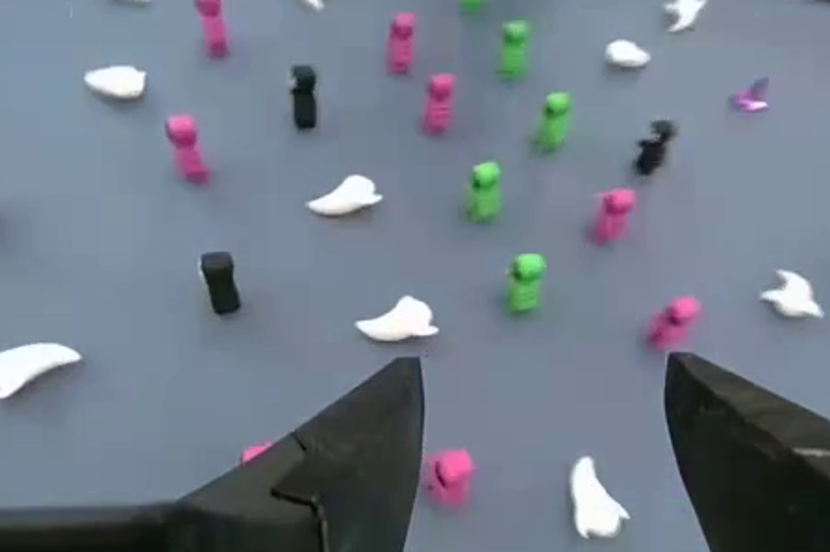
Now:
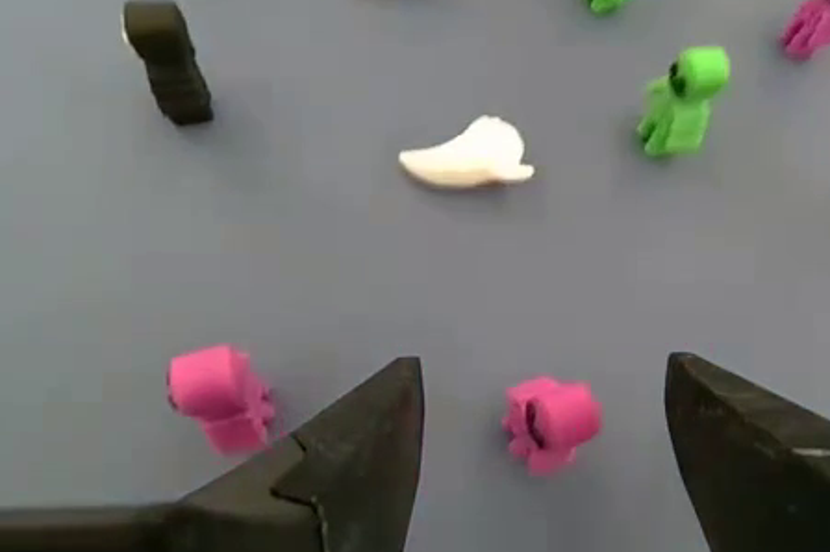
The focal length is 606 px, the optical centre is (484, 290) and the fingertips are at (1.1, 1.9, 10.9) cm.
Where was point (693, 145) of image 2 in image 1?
[534, 305]
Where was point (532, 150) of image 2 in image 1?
[436, 316]
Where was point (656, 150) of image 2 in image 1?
[514, 309]
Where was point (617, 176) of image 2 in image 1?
[491, 326]
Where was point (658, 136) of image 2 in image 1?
[513, 300]
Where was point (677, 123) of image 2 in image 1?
[520, 293]
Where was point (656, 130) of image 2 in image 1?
[512, 297]
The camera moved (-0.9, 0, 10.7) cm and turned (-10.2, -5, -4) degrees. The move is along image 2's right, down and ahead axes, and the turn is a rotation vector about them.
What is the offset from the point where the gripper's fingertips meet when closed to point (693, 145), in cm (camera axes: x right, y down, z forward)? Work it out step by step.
Match in image 1: (534, 305)
Lens distortion: small
Corrected for the turn = (534, 305) rotated by (10.2, 5, 4) degrees = (591, 201)
Shift in x = 591 − 693 = -102 px
Pixels from centre = 591 − 484 = 107 px
Depth = (focal length × move right − pixels from centre × move ahead) ÷ shift = (606 × (-0.9) − 107 × 10.7) ÷ (-102) = (-545.4 − 1144.9) ÷ (-102) = -1690.3 ÷ (-102) = 16.6 cm
Right of the camera = (x − centre x) × depth ÷ focal length = (693 − 484) × 16.6 ÷ 606 = 5.7 cm
Down from the camera = (y − centre y) × depth ÷ focal length = (145 − 290) × 16.6 ÷ 606 = -4.0 cm
From the fingertips = (right, down, depth) − fingertips = (5.7, -4.0, 16.6) − (1.1, 1.9, 10.9) = (4.6, -5.9, 5.7) cm
Between the fingers? no
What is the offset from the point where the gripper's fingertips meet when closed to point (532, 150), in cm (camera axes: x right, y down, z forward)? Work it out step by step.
Match in image 1: (436, 316)
Lens distortion: small
Corrected for the turn = (436, 316) rotated by (10.2, 5, 4) degrees = (491, 206)
Shift in y = 206 − 150 = 56 px
Pixels from centre = 206 − 290 = -84 px
Depth = (focal length × move down − pixels from centre × move ahead) ÷ shift = (606 × 0 − (-84) × 10.7) ÷ 56 = (0 − (-898.8)) ÷ 56 = 898.8 ÷ 56 = 16.1 cm
Right of the camera = (x − centre x) × depth ÷ focal length = (532 − 484) × 16.1 ÷ 606 = 1.3 cm
Down from the camera = (y − centre y) × depth ÷ focal length = (150 − 290) × 16.1 ÷ 606 = -3.7 cm
From the fingertips = (right, down, depth) − fingertips = (1.3, -3.7, 16.1) − (1.1, 1.9, 10.9) = (0.2, -5.6, 5.2) cm
Between the fingers? no
